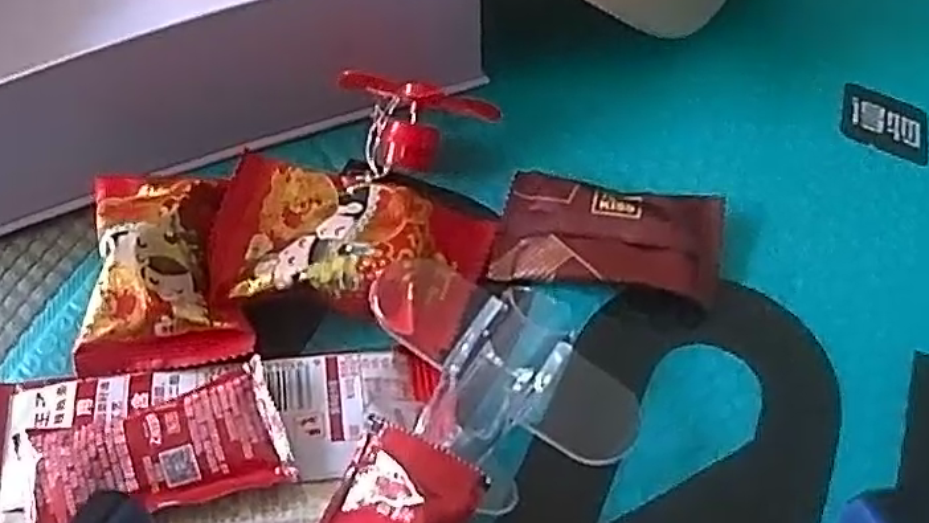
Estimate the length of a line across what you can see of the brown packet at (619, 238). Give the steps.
Actual span ≈ 6.8 cm
Edge pixels: (501, 225), (720, 250)
Span in the image = √((720 − 501)² + (250 − 225)²) = 220 px
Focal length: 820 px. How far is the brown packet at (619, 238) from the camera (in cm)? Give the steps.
Distance from the camera = focal length × actual span ÷ span in the image = 820 × 6.8 ÷ 220 = 25.3 cm
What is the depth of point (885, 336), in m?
0.233
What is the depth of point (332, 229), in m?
0.234
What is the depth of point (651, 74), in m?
0.307
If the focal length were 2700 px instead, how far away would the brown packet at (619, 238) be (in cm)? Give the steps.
Distance from the camera = focal length × actual span ÷ span in the image = 2700 × 6.8 ÷ 220 = 83.5 cm
